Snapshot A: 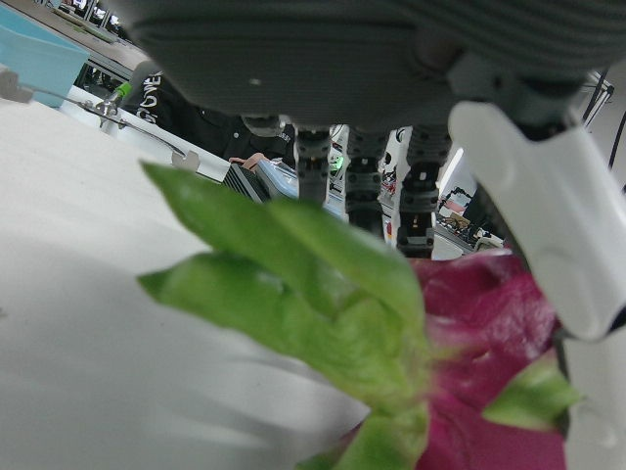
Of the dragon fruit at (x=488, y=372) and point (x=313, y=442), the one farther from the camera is point (x=313, y=442).
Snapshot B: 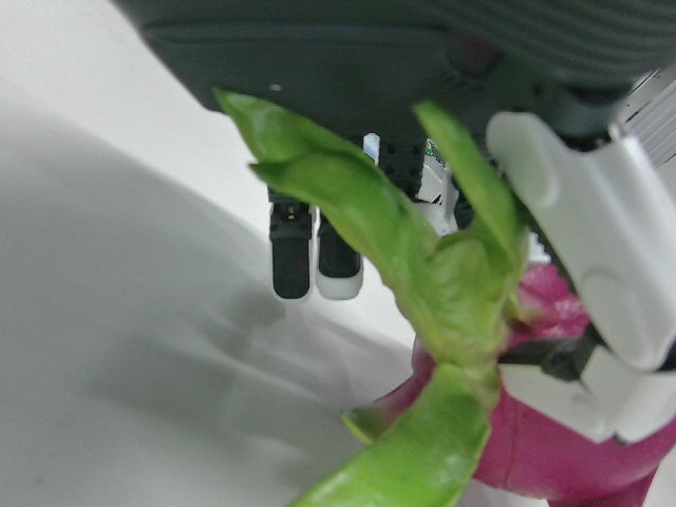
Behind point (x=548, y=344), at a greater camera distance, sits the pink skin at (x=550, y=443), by 0.043 metres.
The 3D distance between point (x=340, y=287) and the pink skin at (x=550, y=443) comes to 0.098 metres.
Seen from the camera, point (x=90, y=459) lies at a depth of 0.166 metres.
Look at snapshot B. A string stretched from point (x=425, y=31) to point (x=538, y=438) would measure 0.144 metres.
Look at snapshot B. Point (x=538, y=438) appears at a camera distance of 0.169 metres.
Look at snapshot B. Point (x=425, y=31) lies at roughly 0.084 metres from the camera.
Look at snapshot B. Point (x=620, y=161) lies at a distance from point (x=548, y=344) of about 0.059 metres.
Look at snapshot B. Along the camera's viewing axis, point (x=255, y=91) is 0.104 metres out.
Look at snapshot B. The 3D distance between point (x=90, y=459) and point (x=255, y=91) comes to 0.139 metres.
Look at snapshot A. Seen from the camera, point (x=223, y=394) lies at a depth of 0.170 metres.
